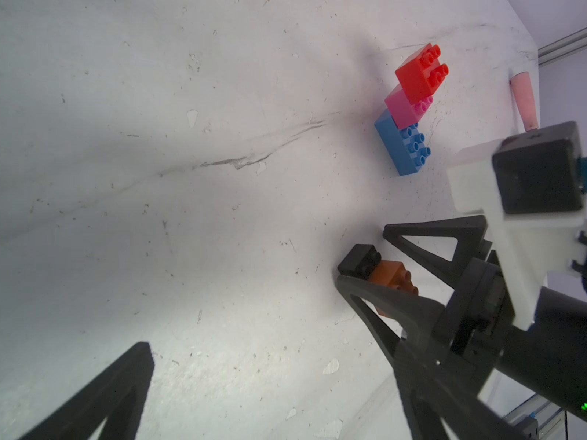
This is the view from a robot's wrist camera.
Depth reading at the point at column 280, row 140? Tell me briefly.
Answer: The camera is 19.0 centimetres from the point at column 280, row 140.
Which sits further from the lens, the point at column 448, row 378 or the point at column 512, row 404? Tell me briefly.
Answer: The point at column 512, row 404, by depth.
I'd like the distance from the camera to the point at column 265, row 100. Tell me briefly.
Answer: 18.5 centimetres.
Is the point at column 479, row 302 nearer to the camera than the point at column 461, row 174, or the other way round? Tell me briefly.
Answer: The point at column 461, row 174 is nearer.
What's the camera depth reading for the point at column 179, row 336? Tell me briefly.
Answer: Approximately 14.3 centimetres.
Between the point at column 512, row 404 and the point at column 479, row 302, what's the distance? Tell me briefly.
Answer: Close to 41.7 centimetres.
